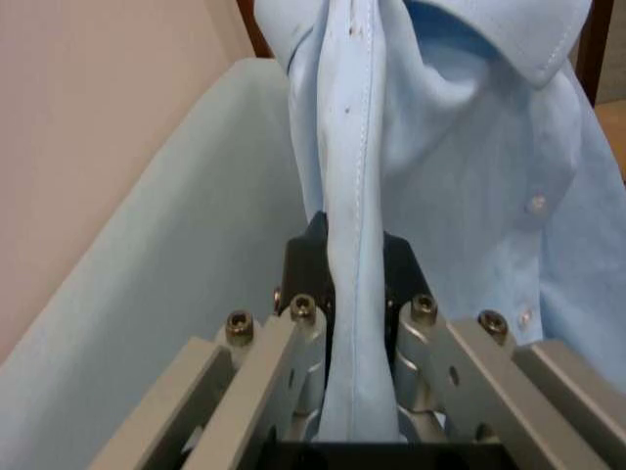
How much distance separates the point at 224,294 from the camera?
647 millimetres

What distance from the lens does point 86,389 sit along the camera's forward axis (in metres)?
0.427

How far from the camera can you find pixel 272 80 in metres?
0.753

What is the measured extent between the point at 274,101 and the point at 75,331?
53.0 cm

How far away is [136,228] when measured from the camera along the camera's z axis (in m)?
0.521

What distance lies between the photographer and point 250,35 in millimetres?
783

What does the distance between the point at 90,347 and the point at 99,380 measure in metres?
0.038

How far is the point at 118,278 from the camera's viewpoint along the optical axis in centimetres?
48.3

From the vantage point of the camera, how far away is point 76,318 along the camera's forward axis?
434 millimetres

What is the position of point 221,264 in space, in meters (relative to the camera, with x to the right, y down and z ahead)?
(-0.182, 0.042, 0.645)

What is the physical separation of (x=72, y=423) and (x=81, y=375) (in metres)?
0.045

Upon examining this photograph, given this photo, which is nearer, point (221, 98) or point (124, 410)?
point (124, 410)

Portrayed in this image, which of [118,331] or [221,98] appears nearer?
[118,331]

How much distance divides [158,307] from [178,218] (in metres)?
0.123

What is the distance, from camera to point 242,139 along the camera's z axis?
0.713 metres

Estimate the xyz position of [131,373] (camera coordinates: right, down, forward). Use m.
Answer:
(-0.274, 0.156, 0.480)

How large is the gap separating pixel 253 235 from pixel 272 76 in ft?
0.946

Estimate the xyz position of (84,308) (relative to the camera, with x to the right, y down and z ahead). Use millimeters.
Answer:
(-321, 76, 444)

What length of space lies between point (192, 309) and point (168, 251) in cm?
9.3

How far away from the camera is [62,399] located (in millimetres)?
404
